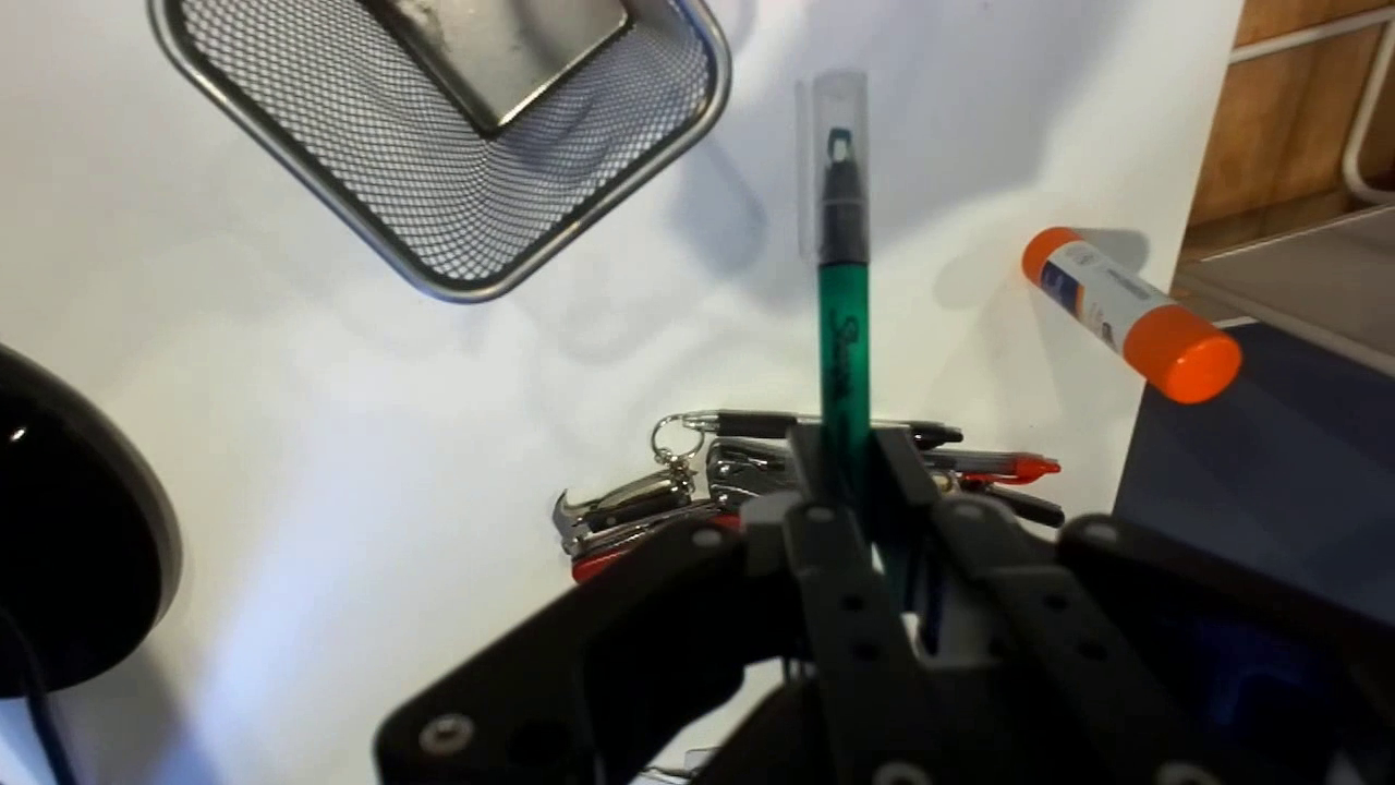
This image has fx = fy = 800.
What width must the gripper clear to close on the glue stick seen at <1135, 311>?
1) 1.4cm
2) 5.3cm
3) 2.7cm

3

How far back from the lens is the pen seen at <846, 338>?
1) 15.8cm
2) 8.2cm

1

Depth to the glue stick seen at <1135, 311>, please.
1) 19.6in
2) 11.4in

2

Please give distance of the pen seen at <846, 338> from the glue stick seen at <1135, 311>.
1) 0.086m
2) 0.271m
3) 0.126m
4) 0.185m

4

